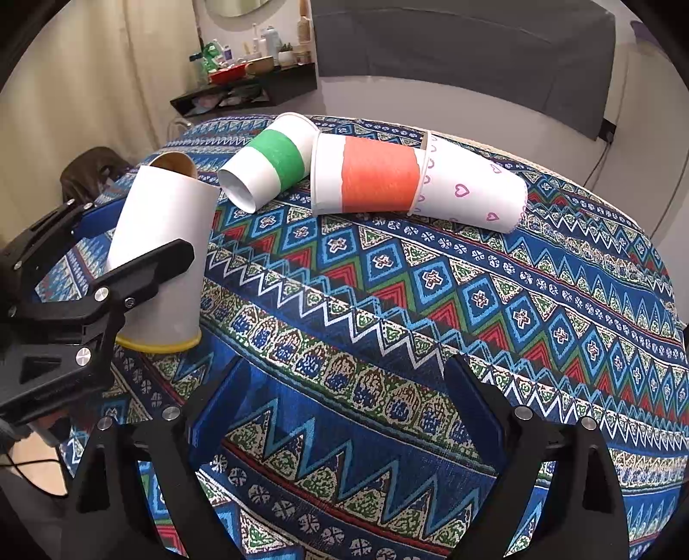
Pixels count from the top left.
Prompt: Out of the point at 372,257 and the point at 156,326, which one is the farther away? Tell me briefly.
Response: The point at 372,257, it's more distant.

Prompt: closest to cam between the point at 368,443 and the point at 377,261? Tell me briefly.
Response: The point at 368,443 is closer.

Prompt: Is the point at 263,508 nearer the camera than the point at 557,366 is?
Response: Yes.

Prompt: how far apart the point at 156,326 and the point at 368,443
Tell me briefly.
Response: Roughly 12.1 centimetres in a straight line.

Prompt: Quick check: how far is the point at 372,257 from the point at 254,115? Tell me briefly.
Response: Around 46.1 centimetres, point to point.

